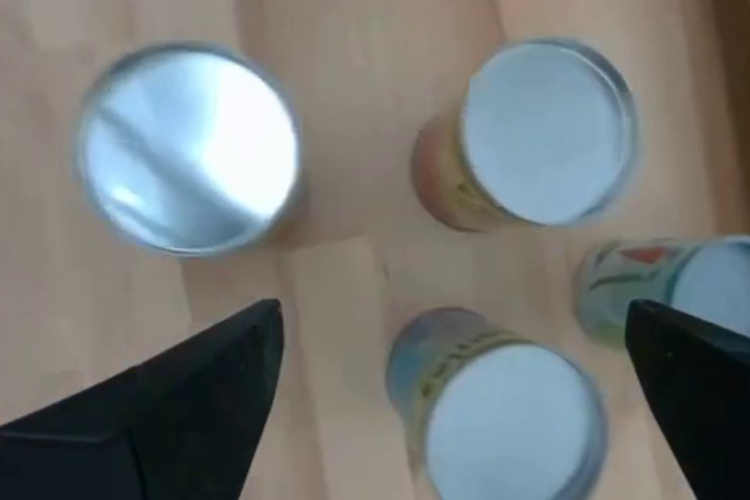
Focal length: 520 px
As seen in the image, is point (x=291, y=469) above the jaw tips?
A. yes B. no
B
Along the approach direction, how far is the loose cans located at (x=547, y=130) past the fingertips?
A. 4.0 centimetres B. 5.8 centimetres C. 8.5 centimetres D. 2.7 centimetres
C
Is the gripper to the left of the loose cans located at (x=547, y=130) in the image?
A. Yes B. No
A
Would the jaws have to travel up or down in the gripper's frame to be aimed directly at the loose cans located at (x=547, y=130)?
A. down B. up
B
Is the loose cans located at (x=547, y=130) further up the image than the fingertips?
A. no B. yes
B
